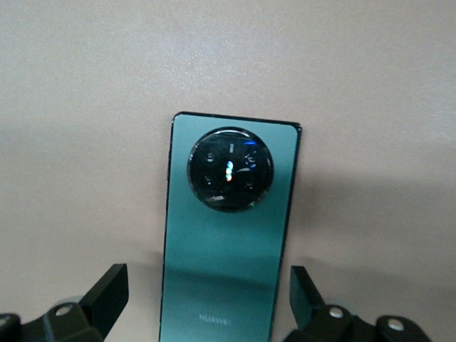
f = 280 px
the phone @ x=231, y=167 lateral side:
right
